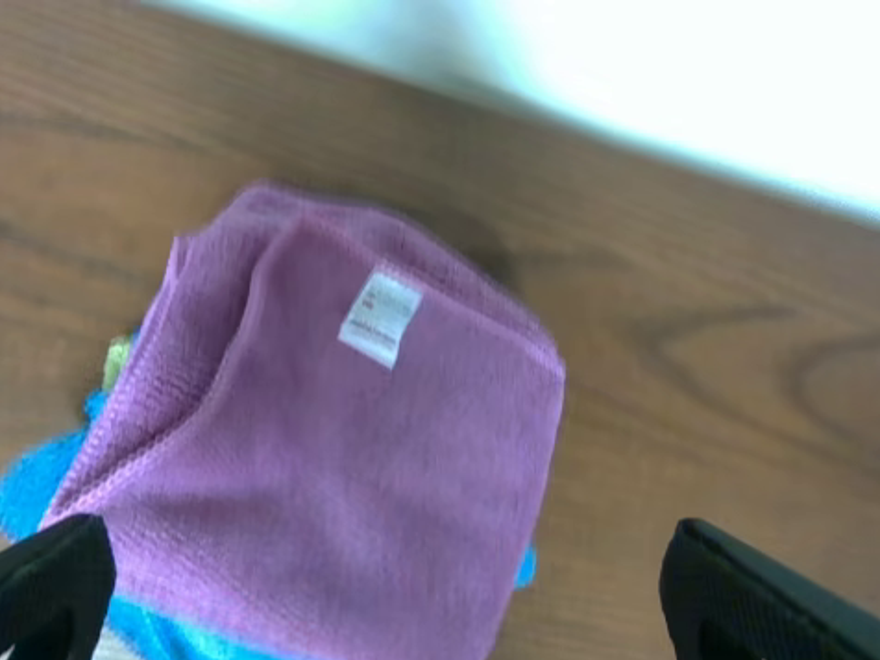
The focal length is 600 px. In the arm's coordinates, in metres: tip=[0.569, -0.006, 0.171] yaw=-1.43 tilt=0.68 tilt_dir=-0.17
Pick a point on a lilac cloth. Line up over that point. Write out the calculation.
Lilac cloth: pixel (313, 483)
Spot straight below the gripper: (304, 497)
Gap right in the image ≈ 0.003 m
Gap up in the image ≈ 0.004 m
Image right, in the arm's axes = (cos(yaw), sin(yaw)) = (cos(-1.43), sin(-1.43)) = (0.140, -0.990)
Image up, in the arm's axes = (-sin(yaw), cos(yaw)) = (0.990, 0.140)
Move = gap right × image right + gap up × image up = 0.003 × (0.140, -0.990) + 0.004 × (0.990, 0.140) = (0.004, -0.002) m
Goal = tip + move = (0.569, -0.006) + (0.004, -0.002) = (0.573, -0.008) m
Length of the move = √(0.004² + (-0.002)²) = 0.004 m
Lined up to begin with (within 0.02 m)? 0.004 < 0.02, so yes
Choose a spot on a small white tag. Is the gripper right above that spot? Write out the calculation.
Small white tag: pixel (383, 311)
Spot straight below the gripper: (304, 497)
Gap right in the image ≈ 0.024 m
Gap up in the image ≈ 0.060 m
Image right, in the arm's axes = (cos(yaw), sin(yaw)) = (cos(-1.43), sin(-1.43)) = (0.140, -0.990)
Image up, in the arm's axes = (-sin(yaw), cos(yaw)) = (0.990, 0.140)
Move = gap right × image right + gap up × image up = 0.024 × (0.140, -0.990) + 0.060 × (0.990, 0.140) = (0.063, -0.015) m
Goal = tip + move = (0.569, -0.006) + (0.063, -0.015) = (0.632, -0.021) m
Length of the move = √(0.063² + (-0.015)²) = 0.065 m
Lined up (within 0.02 m)? 0.065 ≥ 0.02, so no
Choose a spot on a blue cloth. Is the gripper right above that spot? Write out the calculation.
Blue cloth: pixel (21, 498)
Spot straight below the gripper: (304, 497)
Gap right in the image ≈ -0.083 m
Gap up in the image ≈ -0.001 m
Image right, in the arm's axes = (cos(yaw), sin(yaw)) = (cos(-1.43), sin(-1.43)) = (0.140, -0.990)
Image up, in the arm's axes = (-sin(yaw), cos(yaw)) = (0.990, 0.140)
Move = gap right × image right + gap up × image up = -0.083 × (0.140, -0.990) + (-0.001) × (0.990, 0.140) = (-0.013, 0.082) m
Goal = tip + move = (0.569, -0.006) + (-0.013, 0.082) = (0.556, 0.076) m
Length of the move = √((-0.013)² + 0.082²) = 0.083 m
Lined up (within 0.02 m)? 0.083 ≥ 0.02, so no
